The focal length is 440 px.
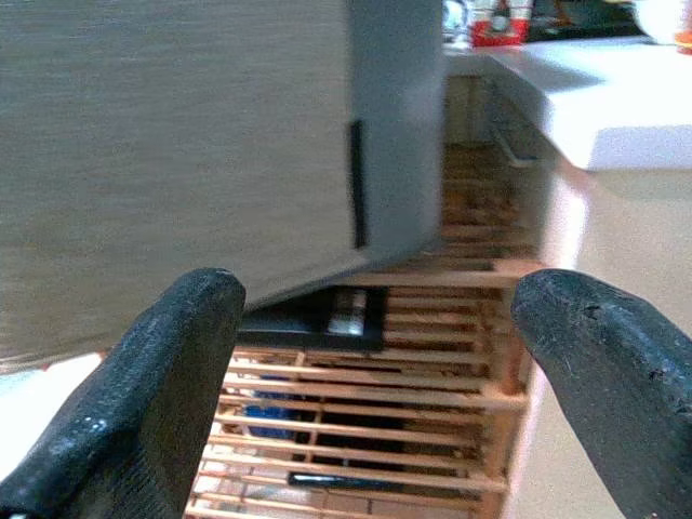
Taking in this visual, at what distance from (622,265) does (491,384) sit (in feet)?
0.779

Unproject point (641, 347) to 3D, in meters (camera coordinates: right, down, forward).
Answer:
(0.043, 0.014, 0.064)

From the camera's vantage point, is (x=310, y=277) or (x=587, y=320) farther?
(x=310, y=277)

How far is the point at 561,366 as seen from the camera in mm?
86

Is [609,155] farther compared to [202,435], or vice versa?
[609,155]

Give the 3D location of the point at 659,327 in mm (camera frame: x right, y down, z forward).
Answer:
(48, 11, 66)

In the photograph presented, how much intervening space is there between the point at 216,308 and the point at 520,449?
1.815ft

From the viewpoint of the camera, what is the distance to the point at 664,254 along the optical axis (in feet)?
1.169

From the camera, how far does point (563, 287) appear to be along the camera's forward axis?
0.271ft

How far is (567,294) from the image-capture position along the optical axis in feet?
0.265

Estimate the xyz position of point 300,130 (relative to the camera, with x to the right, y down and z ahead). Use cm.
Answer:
(-3.3, -8.8, 31.1)

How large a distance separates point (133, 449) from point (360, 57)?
304 mm

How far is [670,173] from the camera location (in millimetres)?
319

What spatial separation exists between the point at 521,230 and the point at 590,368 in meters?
0.477

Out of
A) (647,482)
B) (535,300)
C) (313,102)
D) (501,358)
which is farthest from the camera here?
(501,358)

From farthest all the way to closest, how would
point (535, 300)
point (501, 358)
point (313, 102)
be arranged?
1. point (501, 358)
2. point (313, 102)
3. point (535, 300)

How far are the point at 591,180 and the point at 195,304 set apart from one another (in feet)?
1.115

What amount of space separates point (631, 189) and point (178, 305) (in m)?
0.360

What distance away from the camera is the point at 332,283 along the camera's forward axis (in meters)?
0.404

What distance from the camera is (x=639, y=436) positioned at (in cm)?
6.6

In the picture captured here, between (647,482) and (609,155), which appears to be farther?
(609,155)

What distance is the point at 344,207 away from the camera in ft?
1.205

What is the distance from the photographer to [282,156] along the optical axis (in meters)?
0.314
